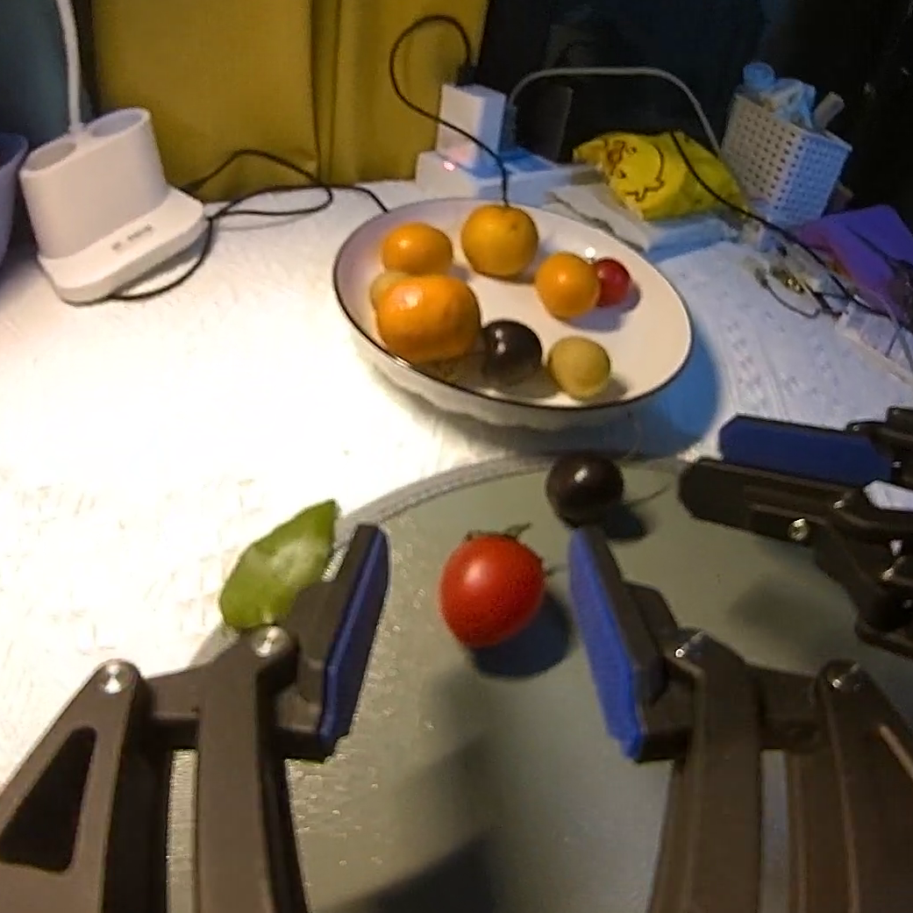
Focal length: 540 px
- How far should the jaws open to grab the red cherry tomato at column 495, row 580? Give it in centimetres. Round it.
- 3 cm
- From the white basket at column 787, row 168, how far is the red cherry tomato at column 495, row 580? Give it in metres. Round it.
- 0.45 m
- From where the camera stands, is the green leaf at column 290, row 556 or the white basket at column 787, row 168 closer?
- The green leaf
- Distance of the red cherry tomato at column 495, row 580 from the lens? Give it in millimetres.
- 143 mm
